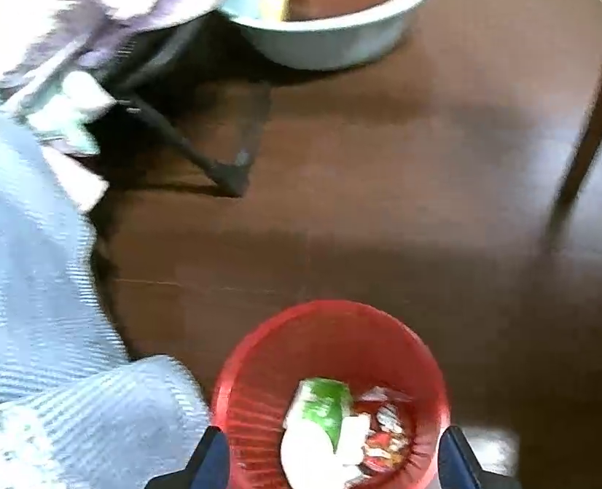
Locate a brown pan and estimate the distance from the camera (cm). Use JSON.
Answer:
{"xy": [341, 1], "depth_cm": 67.2}

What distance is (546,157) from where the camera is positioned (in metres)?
0.619

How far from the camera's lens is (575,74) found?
2.245 ft

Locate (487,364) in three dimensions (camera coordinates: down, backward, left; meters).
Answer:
(0.143, -0.509, -0.232)

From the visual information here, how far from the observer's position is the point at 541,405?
0.467 meters

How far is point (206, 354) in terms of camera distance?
61.3 centimetres

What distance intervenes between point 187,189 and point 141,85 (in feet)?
0.889

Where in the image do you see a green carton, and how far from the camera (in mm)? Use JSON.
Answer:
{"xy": [323, 401], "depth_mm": 441}

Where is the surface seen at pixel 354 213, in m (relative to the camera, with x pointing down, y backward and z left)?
(-0.046, -0.654, -0.077)

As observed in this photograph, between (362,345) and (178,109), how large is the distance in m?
0.661

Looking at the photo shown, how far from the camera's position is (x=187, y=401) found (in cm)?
38.6

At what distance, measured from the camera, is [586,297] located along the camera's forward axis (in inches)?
20.09

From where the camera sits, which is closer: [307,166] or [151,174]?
[307,166]

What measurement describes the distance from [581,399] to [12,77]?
812mm

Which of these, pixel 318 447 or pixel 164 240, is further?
pixel 164 240

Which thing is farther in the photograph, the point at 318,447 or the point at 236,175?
the point at 236,175

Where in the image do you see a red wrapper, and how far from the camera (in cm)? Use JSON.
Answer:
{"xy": [385, 431], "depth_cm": 41.4}

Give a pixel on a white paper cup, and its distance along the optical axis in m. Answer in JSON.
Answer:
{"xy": [312, 468], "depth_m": 0.405}

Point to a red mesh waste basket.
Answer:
(254, 401)

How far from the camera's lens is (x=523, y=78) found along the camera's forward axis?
702 millimetres

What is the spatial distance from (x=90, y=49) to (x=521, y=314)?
0.617 meters

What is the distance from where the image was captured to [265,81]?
83.9 cm
